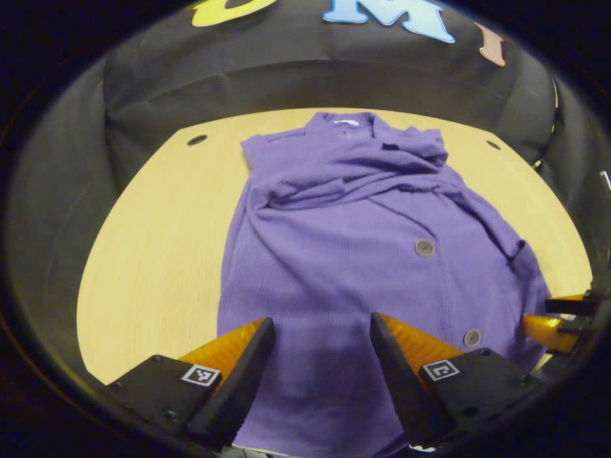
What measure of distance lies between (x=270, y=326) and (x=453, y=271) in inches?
7.57

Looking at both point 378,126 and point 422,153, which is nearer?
point 422,153

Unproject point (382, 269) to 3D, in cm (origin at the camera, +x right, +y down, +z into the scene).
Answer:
(7.4, 4.4, 18.7)

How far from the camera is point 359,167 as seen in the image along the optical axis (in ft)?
0.813

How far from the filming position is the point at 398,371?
2.78 inches

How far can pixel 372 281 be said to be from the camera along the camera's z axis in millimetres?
181

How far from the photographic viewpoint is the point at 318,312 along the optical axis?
168mm

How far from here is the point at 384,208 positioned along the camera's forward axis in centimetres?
23.3

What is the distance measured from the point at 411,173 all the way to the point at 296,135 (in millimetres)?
232

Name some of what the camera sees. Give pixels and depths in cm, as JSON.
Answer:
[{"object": "purple buttoned garment", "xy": [357, 255], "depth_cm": 19.9}, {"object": "wooden table", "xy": [162, 243], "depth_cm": 23.9}]

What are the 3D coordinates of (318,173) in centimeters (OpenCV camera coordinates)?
(1.4, -7.4, 23.4)

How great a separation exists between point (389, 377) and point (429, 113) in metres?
0.761

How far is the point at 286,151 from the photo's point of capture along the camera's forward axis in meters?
0.314

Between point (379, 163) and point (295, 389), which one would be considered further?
point (379, 163)

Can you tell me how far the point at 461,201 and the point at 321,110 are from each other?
1.583 ft

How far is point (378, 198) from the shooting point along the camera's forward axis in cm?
24.1

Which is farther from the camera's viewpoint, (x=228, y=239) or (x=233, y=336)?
(x=228, y=239)

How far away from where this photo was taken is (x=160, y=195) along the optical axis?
0.308 metres
